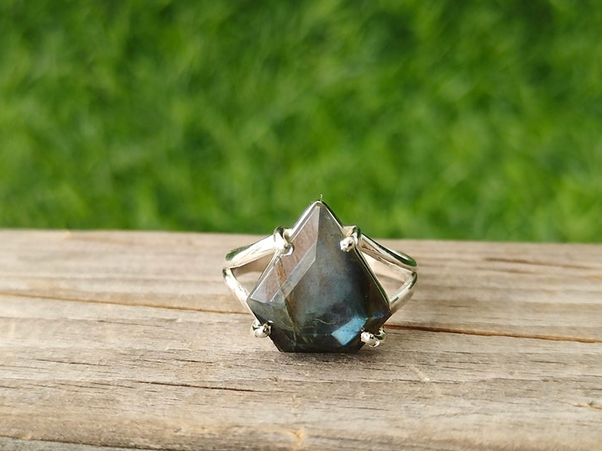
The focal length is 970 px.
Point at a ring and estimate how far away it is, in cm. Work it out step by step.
Location: (320, 284)
Edge pixels: (224, 277), (412, 291)
Size in the image = sqrt((412 - 224)**2 + (291 - 277)**2) = 189 px
Physical size ~ 2.0 cm
Distance = focal length * physical size / size in the image = 970 * 2.0 / 189 = 10.3 cm
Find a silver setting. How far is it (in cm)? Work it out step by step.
Location: (350, 243)
Edge pixels: (224, 264), (416, 275)
Size in the image = sqrt((416 - 224)**2 + (275 - 264)**2) = 192 px
Physical size ~ 2.2 cm
Distance = focal length * physical size / size in the image = 970 * 2.2 / 192 = 11.1 cm
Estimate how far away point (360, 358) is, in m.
0.107
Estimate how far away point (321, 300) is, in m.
0.103
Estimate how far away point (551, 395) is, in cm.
9.9
